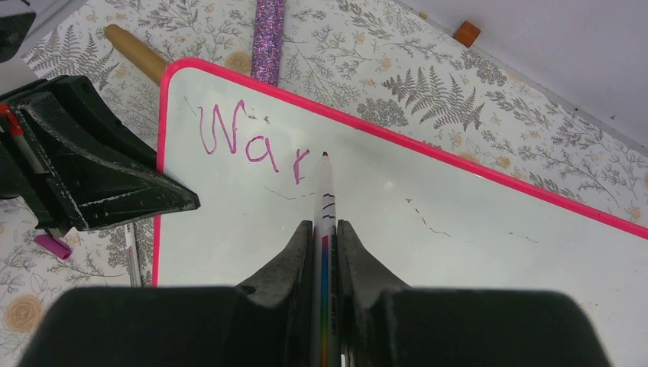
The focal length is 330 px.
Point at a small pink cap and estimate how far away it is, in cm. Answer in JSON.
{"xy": [50, 246], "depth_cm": 38.8}
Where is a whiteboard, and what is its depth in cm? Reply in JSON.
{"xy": [464, 228], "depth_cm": 22.6}
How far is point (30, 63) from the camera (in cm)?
45.5
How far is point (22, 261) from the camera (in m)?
0.387
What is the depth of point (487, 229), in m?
0.223
